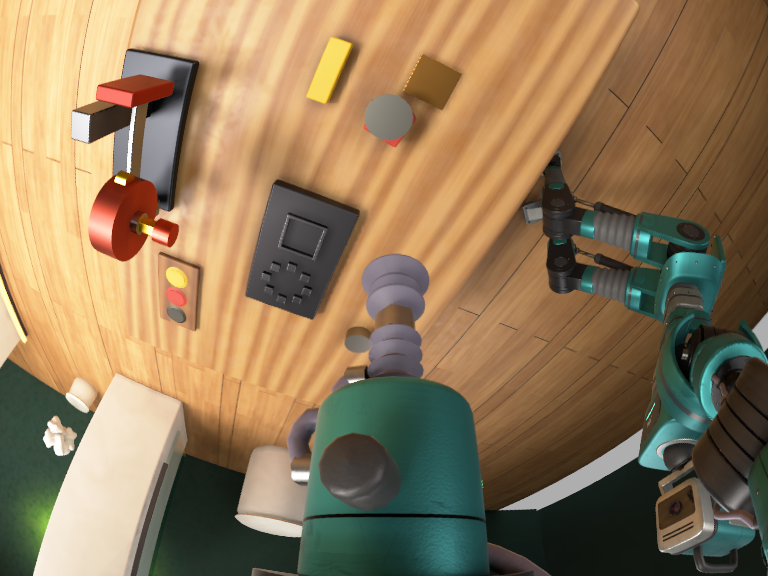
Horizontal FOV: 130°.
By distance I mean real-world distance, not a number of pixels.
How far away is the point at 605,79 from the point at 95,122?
1468 mm

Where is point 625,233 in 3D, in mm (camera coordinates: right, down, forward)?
(593, -134, 679)

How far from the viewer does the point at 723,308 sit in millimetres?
1617

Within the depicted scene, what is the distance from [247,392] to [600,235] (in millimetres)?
2220

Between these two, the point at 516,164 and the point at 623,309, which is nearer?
the point at 516,164

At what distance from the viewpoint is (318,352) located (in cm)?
72.3

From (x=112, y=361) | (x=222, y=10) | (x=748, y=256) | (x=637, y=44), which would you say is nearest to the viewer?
(x=222, y=10)

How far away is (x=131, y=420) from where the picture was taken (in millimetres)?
1948

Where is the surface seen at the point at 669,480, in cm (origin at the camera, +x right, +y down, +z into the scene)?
(49.3, 33.2, 36.9)

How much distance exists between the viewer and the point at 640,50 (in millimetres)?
809

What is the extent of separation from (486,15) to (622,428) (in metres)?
3.657

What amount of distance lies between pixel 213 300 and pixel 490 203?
1.826 ft

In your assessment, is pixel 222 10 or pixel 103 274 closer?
pixel 222 10

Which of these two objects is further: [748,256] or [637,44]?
[748,256]

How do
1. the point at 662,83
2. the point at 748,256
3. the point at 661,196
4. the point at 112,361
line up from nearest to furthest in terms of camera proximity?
the point at 662,83, the point at 661,196, the point at 748,256, the point at 112,361

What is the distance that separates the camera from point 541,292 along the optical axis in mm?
1552

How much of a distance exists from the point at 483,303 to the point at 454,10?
4.594 ft

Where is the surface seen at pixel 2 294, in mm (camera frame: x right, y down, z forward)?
(-3149, 54, 1507)

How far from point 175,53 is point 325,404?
21.38 inches

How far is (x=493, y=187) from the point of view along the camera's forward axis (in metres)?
0.484

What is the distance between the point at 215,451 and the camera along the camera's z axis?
114.51 inches

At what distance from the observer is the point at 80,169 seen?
1123 millimetres

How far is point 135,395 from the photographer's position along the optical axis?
210.3cm
